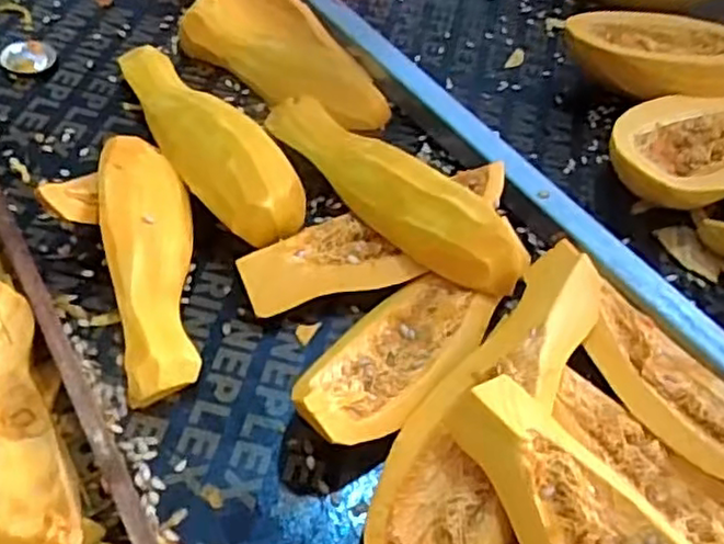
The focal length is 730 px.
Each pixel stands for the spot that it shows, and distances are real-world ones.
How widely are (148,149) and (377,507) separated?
1.398 feet

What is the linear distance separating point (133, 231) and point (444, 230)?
0.969ft

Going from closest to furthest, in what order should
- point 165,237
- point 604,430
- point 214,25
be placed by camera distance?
point 604,430
point 165,237
point 214,25

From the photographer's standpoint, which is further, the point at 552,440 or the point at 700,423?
the point at 700,423

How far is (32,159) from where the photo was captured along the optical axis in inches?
32.38

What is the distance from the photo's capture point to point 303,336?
28.06 inches

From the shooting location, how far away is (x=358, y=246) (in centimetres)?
72.6

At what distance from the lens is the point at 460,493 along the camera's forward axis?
0.590 m

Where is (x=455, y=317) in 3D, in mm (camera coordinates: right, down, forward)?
(88, 43, 689)

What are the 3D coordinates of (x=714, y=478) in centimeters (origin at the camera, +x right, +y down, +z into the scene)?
(29.5, 17.3, 60.9)

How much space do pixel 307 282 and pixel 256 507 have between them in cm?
21.4

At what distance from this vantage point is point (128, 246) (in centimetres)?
68.1

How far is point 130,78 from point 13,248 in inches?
11.02

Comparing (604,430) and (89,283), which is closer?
(604,430)

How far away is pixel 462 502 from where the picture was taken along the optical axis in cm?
57.4

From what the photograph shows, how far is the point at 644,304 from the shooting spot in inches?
28.57

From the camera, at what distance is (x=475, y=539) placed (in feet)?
1.837

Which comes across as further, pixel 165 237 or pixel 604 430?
pixel 165 237

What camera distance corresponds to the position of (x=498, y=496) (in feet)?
1.854

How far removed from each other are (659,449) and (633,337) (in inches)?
4.29

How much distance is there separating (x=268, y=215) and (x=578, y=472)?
1.228ft

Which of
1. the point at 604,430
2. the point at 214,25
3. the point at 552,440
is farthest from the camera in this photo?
the point at 214,25

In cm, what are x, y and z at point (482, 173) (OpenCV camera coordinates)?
(13.0, -10.6, 78.5)
